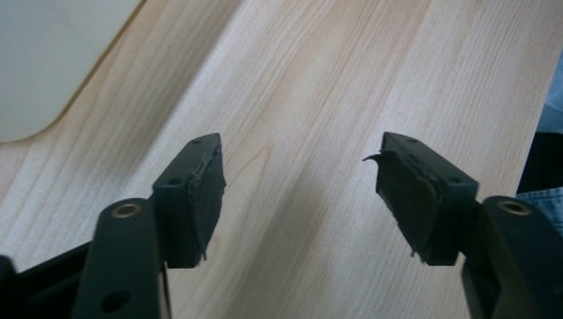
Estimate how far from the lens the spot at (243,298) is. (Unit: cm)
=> 12.8 centimeters
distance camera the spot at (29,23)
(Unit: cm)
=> 9.4 centimeters
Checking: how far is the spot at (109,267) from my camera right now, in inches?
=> 2.2 inches
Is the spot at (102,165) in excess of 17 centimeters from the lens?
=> no
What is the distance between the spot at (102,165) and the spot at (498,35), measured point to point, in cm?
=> 22.5 centimeters
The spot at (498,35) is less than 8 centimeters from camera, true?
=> no
